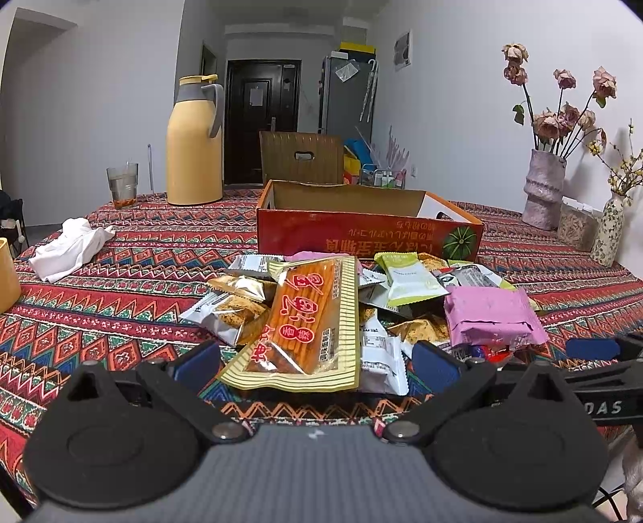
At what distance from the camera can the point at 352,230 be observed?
14.84 inches

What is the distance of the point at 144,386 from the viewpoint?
0.250 feet

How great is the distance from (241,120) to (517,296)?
492.3 centimetres

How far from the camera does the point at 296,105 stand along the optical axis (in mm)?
4292

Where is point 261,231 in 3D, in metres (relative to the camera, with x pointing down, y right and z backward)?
(-0.046, -0.069, -0.371)

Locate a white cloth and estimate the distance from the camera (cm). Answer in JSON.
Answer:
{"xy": [68, 248], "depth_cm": 32.3}

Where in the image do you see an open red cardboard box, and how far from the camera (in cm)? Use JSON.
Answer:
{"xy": [362, 237], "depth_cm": 38.2}

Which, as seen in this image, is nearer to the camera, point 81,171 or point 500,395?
point 500,395

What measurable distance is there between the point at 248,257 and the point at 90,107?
3159mm

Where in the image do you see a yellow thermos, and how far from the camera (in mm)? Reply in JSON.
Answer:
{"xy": [195, 141], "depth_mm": 581}

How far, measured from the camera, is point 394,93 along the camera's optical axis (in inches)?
88.52

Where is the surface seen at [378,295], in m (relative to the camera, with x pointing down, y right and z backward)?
(0.026, 0.060, -0.288)

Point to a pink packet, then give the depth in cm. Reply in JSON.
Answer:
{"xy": [490, 318], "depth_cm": 21.6}

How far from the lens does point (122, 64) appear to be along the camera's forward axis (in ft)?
6.269

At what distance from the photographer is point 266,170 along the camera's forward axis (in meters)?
1.213

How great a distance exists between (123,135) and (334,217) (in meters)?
2.923

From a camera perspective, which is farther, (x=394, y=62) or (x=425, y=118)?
(x=394, y=62)

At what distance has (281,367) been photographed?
19.5 centimetres

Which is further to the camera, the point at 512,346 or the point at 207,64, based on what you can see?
the point at 207,64

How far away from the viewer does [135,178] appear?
0.611 m

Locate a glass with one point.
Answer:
[123, 183]

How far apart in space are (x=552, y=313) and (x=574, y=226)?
1.640 ft
